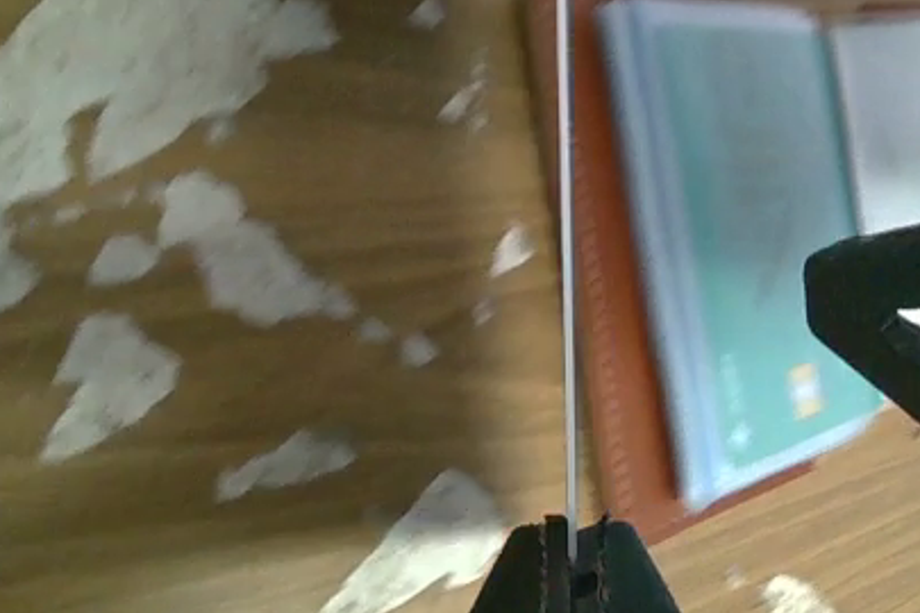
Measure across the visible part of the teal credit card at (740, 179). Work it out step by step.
Physical span ≈ 9.4 cm
Edges: (717, 3), (780, 469)
Span in the image = √((780 - 717)² + (469 - 3)²) = 470 px
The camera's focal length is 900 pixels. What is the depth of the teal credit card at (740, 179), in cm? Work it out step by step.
Distance from the camera = focal length · physical span / span in the image = 900 · 9.4 / 470 = 18.0 cm
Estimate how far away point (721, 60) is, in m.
0.18
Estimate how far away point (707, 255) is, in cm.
16.9
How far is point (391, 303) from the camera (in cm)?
13.8
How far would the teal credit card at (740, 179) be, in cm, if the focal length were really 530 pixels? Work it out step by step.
Distance from the camera = focal length · physical span / span in the image = 530 · 9.4 / 470 = 10.6 cm
